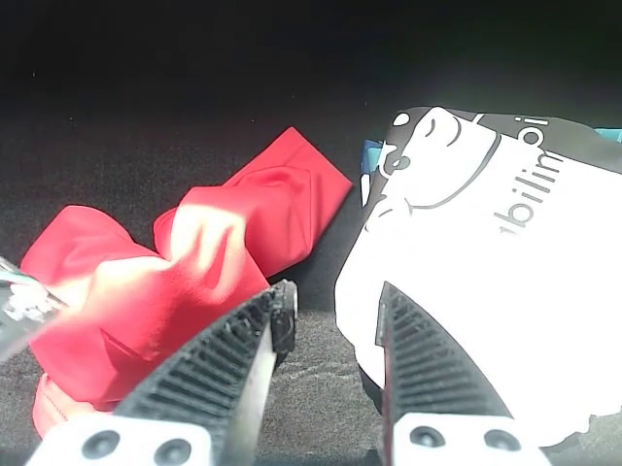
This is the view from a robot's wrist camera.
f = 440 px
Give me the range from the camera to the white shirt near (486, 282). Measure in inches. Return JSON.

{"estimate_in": 9.1}

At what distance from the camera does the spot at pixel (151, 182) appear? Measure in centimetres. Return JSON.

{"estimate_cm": 34.0}

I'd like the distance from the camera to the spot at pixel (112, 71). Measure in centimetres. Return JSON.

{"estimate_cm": 36.1}

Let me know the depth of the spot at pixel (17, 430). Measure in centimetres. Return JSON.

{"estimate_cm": 31.1}

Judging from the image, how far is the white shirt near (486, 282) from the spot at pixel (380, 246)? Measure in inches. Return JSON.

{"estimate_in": 2.3}

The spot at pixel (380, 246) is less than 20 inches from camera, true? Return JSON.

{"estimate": true}

